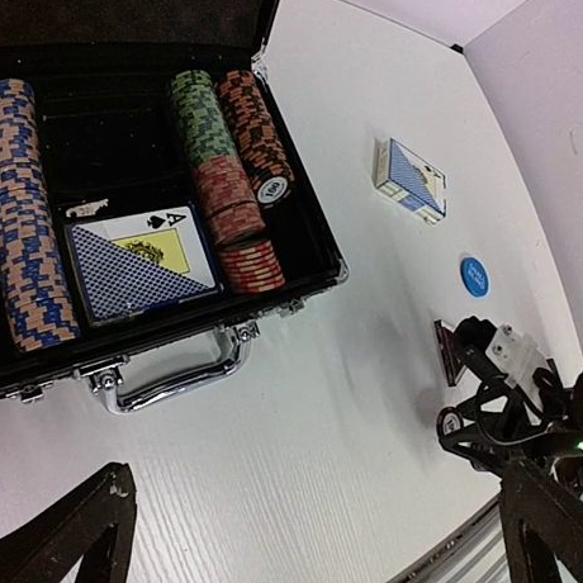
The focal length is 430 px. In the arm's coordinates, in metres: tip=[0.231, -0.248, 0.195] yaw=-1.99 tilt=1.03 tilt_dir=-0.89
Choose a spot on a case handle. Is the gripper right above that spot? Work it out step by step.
Case handle: at (235, 339)
Going straight down, the gripper lands at: (133, 461)
Gap right in the image ≈ 0.051 m
Gap up in the image ≈ 0.084 m
Image right, in the arm's axes = (cos(yaw), sin(yaw)) = (cos(-1.99), sin(-1.99)) = (-0.407, -0.913)
Image up, in the arm's axes = (-sin(yaw), cos(yaw)) = (0.913, -0.407)
Move = gap right × image right + gap up × image up = 0.051 × (-0.407, -0.913) + 0.084 × (0.913, -0.407) = (0.056, -0.081) m
Goal = tip + move = (0.231, -0.248) + (0.056, -0.081) = (0.287, -0.329) m
Length of the move = √(0.056² + (-0.081)²) = 0.098 m
Lined up (within 0.02 m)? 0.098 ≥ 0.02, so no
